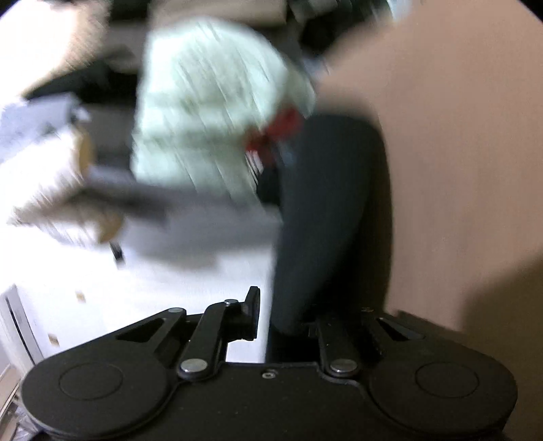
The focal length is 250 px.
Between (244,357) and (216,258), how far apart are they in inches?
11.83

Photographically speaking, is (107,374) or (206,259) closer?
(107,374)

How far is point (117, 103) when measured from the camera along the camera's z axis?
1.985 feet

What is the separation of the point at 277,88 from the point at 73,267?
39.46 inches

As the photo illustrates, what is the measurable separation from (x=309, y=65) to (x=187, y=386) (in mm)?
919

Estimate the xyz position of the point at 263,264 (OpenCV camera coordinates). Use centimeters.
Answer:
(-1.5, 8.9, 76.4)

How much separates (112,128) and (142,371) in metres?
0.865

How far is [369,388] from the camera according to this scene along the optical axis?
0.159 feet

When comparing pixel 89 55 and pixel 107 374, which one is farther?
pixel 89 55

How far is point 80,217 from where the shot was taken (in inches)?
18.51

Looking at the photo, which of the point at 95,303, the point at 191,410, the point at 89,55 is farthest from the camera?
the point at 95,303

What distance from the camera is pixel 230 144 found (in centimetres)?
68.2

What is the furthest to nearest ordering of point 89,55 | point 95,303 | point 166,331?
point 95,303, point 89,55, point 166,331

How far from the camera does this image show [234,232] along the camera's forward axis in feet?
2.514

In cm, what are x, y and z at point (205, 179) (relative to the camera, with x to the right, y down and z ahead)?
(-16.6, -14.9, 66.3)

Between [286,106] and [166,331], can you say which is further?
[286,106]

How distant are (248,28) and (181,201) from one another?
0.497m

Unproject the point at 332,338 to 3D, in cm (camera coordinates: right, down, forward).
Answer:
(1.9, 3.1, 7.1)

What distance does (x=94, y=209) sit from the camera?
1.657 ft

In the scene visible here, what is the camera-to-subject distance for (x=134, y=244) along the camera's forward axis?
0.733m

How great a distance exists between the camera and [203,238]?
756 mm

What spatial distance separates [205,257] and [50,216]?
46.7 centimetres

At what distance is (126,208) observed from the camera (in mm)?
555
